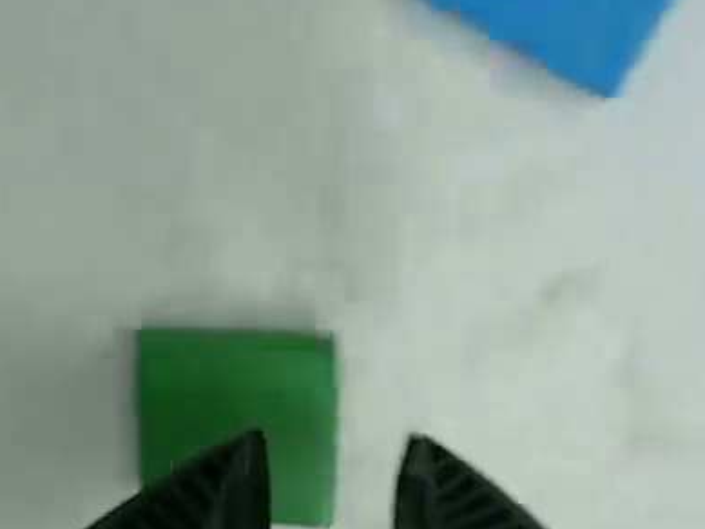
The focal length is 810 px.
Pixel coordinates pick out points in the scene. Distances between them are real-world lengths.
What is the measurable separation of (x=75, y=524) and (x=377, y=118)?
0.318ft

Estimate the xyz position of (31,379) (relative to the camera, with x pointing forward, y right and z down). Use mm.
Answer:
(144, -58, 21)

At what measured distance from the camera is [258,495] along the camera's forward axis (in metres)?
0.119

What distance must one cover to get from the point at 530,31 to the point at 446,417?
6.8cm

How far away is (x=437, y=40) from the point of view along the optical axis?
13.0 centimetres

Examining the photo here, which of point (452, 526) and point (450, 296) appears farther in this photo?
point (450, 296)

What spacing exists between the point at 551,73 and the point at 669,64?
1.8 cm

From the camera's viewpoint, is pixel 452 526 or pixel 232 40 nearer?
pixel 452 526

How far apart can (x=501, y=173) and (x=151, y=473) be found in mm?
83

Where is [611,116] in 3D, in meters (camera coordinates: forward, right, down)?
(0.135, 0.041, -0.023)

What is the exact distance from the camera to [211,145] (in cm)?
13.3

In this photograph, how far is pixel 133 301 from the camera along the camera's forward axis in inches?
5.52

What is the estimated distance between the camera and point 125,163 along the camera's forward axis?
0.133 meters

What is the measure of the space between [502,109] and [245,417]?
0.069 metres

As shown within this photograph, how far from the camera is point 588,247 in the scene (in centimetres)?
14.2

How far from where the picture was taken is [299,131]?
133 mm

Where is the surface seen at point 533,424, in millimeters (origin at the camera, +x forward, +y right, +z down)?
(152, 34, 30)

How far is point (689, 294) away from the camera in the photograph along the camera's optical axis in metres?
0.145

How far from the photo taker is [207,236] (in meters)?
0.137

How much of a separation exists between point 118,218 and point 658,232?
90 mm
